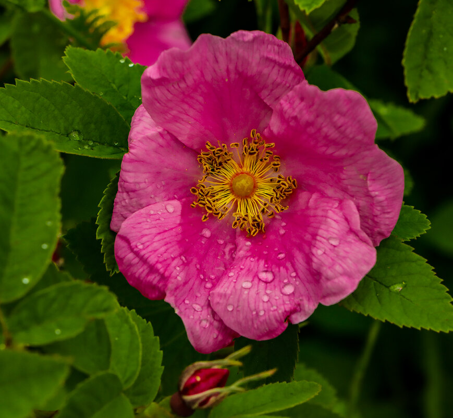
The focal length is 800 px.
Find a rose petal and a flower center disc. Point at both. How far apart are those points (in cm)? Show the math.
Rose petal: at (293, 266), depth ≈ 14.2 cm
Flower center disc: at (242, 183), depth ≈ 16.7 cm
Gap in the image plane ≈ 1.8 cm
Depth gap = 16.7 − 14.2 = 2.5 cm
Distance = √(gap in the image plane² + depth gap²) = √(1.8² + 2.5²) = 3.1 cm
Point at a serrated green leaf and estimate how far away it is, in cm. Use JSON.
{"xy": [380, 110], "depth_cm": 20.0}
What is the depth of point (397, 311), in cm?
13.9
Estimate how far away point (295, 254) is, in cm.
14.3
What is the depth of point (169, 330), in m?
0.162
